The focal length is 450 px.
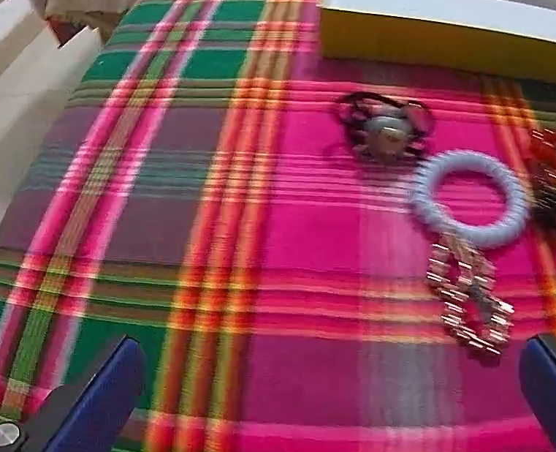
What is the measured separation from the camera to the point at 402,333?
0.495 ft

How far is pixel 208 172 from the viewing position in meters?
0.204

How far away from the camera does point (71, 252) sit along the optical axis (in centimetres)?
18.0

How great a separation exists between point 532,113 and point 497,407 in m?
0.175

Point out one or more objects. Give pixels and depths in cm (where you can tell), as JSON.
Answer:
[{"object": "rhinestone chain", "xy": [471, 309]}, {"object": "yellow tray", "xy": [493, 53], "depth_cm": 23.1}, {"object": "pale blue coil bracelet", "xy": [469, 199]}]

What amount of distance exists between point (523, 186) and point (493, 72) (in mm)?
95

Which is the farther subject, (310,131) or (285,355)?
(310,131)

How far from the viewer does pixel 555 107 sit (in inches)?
8.91

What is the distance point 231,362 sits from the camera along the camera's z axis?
0.148 m

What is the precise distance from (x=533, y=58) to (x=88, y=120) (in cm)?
26.5

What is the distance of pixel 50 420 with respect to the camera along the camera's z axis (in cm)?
7.5

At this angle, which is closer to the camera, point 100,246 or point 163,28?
point 100,246

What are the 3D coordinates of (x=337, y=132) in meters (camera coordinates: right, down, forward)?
(0.029, -0.046, 0.217)

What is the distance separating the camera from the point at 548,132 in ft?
0.664

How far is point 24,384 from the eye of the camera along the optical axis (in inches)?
5.63

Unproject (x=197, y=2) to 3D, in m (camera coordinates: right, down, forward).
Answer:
(-0.068, -0.175, 0.322)

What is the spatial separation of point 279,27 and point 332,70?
0.215ft

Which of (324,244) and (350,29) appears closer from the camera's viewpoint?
(324,244)
